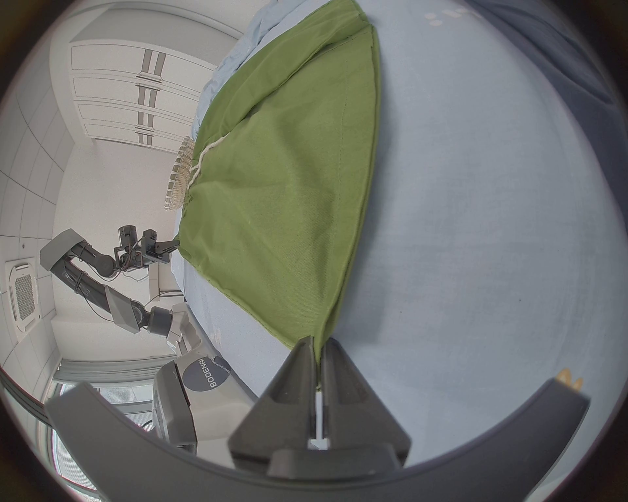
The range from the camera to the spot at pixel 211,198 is twenty-two centimetres.
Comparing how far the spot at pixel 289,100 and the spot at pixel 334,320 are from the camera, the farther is the spot at pixel 289,100.
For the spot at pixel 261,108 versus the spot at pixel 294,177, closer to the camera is the spot at pixel 294,177.
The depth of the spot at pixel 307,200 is nine centimetres.
